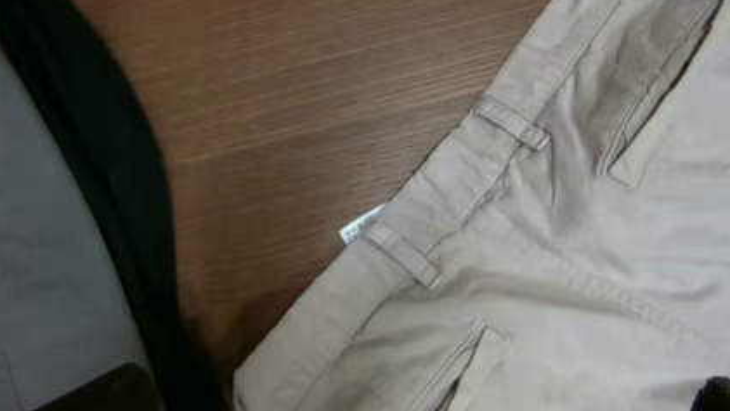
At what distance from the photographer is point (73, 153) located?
1.064 ft

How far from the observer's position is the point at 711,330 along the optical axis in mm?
347

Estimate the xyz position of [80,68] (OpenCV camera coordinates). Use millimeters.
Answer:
(-159, -77, 334)

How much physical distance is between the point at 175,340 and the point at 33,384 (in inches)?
2.79

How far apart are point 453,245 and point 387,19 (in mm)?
150

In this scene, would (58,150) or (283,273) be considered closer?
(58,150)

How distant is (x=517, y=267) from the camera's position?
1.150 feet

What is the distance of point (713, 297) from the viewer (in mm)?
348

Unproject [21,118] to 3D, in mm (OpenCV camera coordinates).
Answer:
(-177, -45, 312)

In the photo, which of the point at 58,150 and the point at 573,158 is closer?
the point at 58,150

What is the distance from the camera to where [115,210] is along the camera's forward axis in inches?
12.85

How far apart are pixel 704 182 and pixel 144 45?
37.0cm

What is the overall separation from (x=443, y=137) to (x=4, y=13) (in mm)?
258

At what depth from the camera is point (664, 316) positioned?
34.8 cm

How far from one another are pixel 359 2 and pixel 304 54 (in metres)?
0.049

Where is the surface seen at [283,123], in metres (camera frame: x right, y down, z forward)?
(-0.049, -0.050, 0.357)

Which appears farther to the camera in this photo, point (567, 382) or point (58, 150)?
point (567, 382)

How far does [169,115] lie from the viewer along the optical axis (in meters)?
0.357

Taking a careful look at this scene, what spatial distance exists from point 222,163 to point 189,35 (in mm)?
83

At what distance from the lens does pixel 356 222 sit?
0.353 metres

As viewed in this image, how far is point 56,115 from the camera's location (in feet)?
1.074
